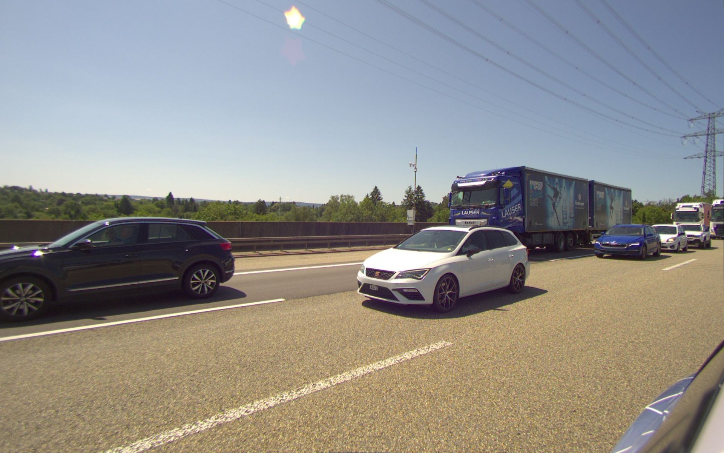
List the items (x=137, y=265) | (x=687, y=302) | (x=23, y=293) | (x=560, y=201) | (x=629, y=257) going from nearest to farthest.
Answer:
(x=23, y=293) → (x=137, y=265) → (x=687, y=302) → (x=629, y=257) → (x=560, y=201)

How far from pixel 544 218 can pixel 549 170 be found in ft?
7.68

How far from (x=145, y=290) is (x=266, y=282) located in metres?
2.76

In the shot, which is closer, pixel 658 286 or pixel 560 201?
pixel 658 286

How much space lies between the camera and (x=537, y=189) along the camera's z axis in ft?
56.7

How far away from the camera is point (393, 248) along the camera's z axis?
24.3 feet

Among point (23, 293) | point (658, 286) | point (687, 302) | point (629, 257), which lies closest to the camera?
point (23, 293)

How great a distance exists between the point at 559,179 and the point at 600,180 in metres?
5.92

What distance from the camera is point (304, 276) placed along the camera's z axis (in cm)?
1007

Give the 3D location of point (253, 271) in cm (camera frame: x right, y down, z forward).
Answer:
(-314, 145, 1130)

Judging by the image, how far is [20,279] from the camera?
553cm

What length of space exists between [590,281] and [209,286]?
30.0ft

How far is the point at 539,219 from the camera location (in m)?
17.4

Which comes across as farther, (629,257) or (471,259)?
(629,257)

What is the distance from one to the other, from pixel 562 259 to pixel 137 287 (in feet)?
48.6

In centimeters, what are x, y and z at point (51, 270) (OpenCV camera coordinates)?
(-456, 69, 559)

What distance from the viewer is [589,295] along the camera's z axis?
25.5 ft

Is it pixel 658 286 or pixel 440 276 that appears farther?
pixel 658 286

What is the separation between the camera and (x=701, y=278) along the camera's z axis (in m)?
9.96

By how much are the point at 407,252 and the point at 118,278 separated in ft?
16.4

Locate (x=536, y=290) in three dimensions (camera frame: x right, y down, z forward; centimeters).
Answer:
(395, 145, 823)

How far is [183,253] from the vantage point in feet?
23.0

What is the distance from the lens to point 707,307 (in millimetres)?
6662
